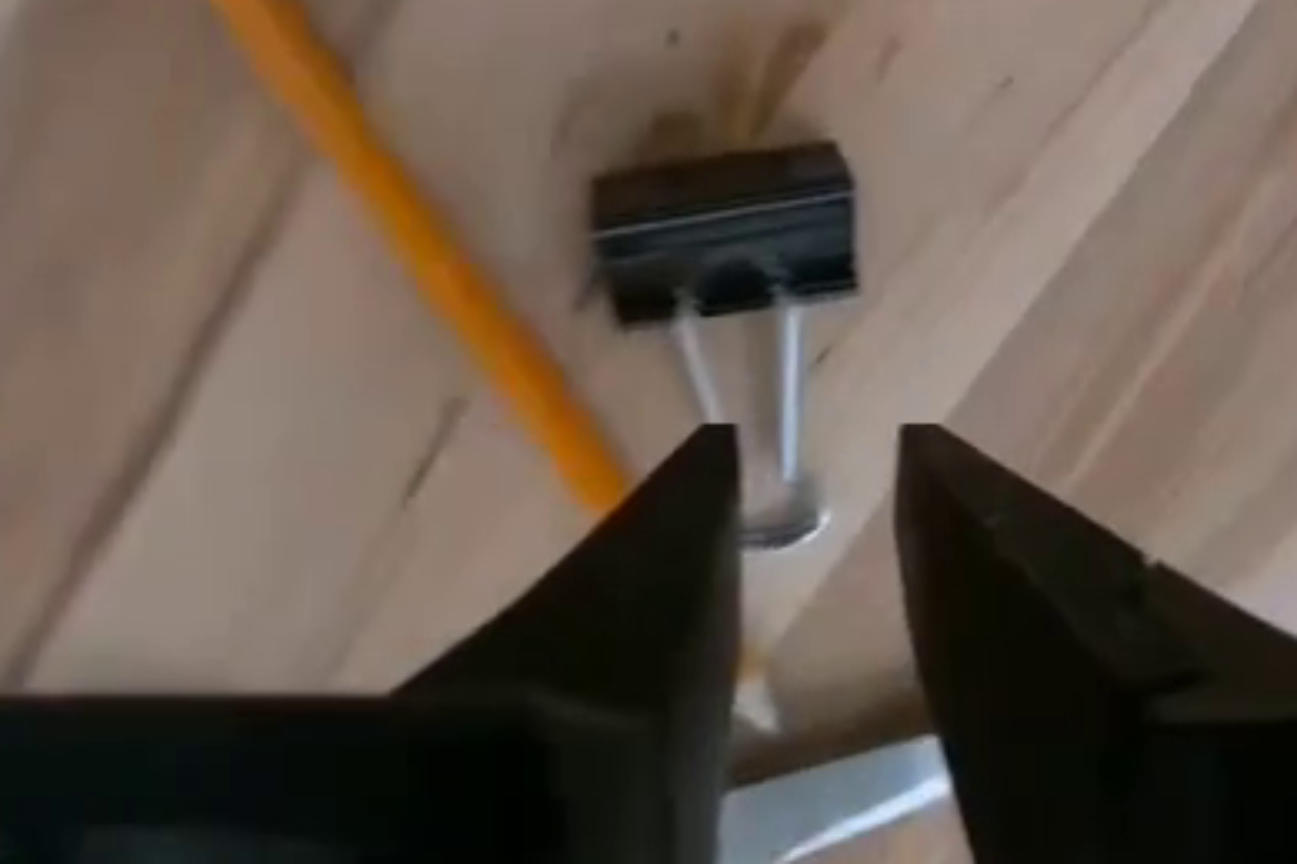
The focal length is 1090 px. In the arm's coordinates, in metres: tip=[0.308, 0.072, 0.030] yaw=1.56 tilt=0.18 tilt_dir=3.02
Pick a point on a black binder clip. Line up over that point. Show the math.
Black binder clip: at (721, 228)
Where the gripper would land: (802, 366)
Error right in the picture ≈ -0.011 m
Error up in the picture ≈ 0.020 m
Picture right, in the arm's axes = (cos(yaw), sin(yaw)) = (cos(1.56), sin(1.56)) = (0.011, 1.000)
Picture up, in the arm's axes = (-sin(yaw), cos(yaw)) = (-1.000, 0.011)
Move = error right × picture right + error up × picture up = -0.011 × (0.011, 1.000) + 0.020 × (-1.000, 0.011) = (-0.020, -0.011) m
Target = tip + move = (0.308, 0.072) + (-0.020, -0.011) = (0.288, 0.061) m
Length of the move = √((-0.020)² + (-0.011)²) = 0.023 m
Already lined up (within 0.02 m)? 0.023 ≥ 0.02, so no
